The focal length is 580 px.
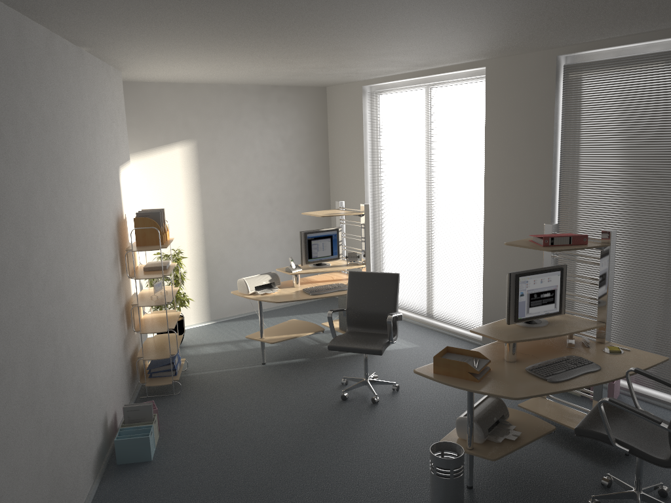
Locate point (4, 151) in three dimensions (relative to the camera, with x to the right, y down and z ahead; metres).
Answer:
(-1.62, -0.49, 2.84)

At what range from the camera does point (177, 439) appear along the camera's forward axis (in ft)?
14.9

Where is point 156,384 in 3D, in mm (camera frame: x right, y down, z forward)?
(-1620, 1209, 5271)

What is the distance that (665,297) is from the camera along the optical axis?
4745 millimetres

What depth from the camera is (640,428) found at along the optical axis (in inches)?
135

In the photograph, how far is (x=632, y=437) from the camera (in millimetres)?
3319

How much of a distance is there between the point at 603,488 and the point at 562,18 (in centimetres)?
307

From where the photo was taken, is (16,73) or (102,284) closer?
(16,73)

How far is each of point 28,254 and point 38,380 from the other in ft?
2.21

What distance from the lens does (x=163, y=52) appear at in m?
4.60

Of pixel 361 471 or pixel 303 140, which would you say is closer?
pixel 361 471

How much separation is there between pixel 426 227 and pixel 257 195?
7.48ft

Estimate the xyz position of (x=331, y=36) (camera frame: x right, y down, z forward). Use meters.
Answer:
(-0.03, -1.55, 4.17)

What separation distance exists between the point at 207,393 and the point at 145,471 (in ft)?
4.23

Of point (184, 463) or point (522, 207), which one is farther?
point (522, 207)

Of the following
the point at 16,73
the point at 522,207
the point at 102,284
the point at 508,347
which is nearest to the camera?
the point at 16,73

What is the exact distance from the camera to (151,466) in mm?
4172

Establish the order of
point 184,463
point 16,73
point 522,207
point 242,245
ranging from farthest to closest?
1. point 242,245
2. point 522,207
3. point 184,463
4. point 16,73

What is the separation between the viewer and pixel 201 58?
16.5ft

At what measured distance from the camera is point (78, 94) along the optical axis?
4184mm

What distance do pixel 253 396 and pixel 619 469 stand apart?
9.81ft

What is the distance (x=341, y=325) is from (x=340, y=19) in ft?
12.3

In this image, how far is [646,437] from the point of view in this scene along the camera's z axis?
11.0 ft
